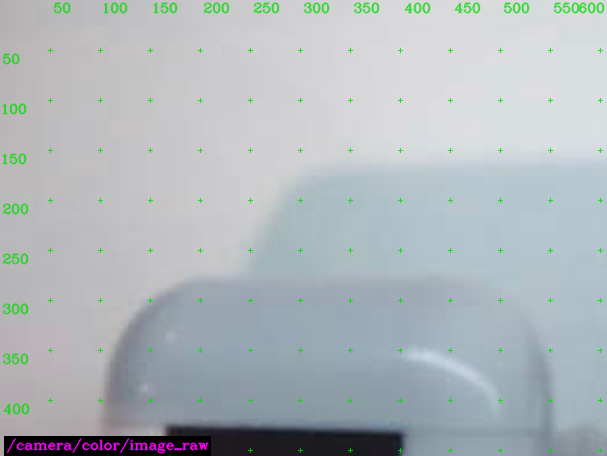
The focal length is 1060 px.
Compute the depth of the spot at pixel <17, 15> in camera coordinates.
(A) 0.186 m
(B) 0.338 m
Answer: A
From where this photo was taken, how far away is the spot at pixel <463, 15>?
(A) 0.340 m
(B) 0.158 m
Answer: B
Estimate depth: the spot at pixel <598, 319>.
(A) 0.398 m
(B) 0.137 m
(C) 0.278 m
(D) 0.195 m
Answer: B
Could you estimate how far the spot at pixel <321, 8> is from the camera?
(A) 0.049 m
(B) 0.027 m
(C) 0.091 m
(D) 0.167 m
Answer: D
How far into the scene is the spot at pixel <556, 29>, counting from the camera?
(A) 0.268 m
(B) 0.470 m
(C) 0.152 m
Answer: C
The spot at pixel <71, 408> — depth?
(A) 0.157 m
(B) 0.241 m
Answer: A
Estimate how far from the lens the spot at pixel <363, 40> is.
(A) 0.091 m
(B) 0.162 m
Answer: B
